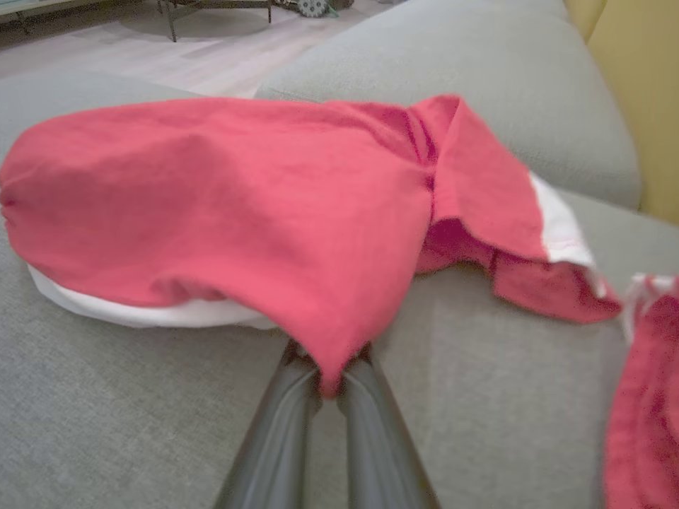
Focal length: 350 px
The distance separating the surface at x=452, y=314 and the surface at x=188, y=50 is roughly 222.4 cm.
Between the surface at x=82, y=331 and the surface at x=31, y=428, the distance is 4.6 cm.
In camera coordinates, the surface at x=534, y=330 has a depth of 19.3 cm.
